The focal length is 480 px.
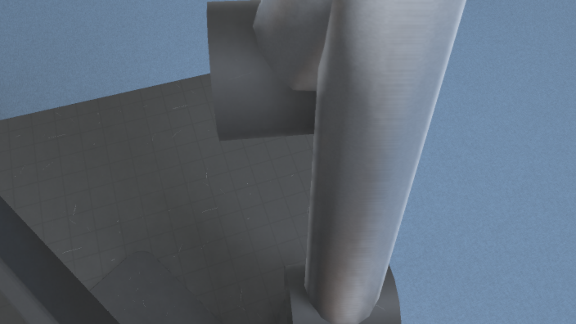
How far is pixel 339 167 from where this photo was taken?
30.9cm

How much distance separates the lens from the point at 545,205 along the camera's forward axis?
1610 mm

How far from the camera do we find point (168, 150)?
0.778 m

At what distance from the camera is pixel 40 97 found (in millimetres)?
1736

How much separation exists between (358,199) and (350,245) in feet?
0.184

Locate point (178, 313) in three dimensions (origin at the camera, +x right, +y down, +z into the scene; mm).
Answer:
(-144, 201, 652)

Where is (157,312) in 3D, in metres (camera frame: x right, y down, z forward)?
(-0.172, 0.198, 0.653)

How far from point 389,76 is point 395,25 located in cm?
3.0

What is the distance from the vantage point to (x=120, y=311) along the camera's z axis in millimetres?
652

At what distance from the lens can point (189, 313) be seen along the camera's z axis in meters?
0.653

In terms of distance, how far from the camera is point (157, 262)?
0.684 meters

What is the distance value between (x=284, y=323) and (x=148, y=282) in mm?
195

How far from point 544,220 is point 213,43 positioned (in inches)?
62.94

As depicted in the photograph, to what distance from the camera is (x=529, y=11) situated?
2.050 metres

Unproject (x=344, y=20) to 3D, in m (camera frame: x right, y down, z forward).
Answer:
(0.028, -0.071, 0.239)

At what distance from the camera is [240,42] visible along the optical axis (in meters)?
0.302

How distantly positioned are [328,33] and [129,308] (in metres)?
0.529
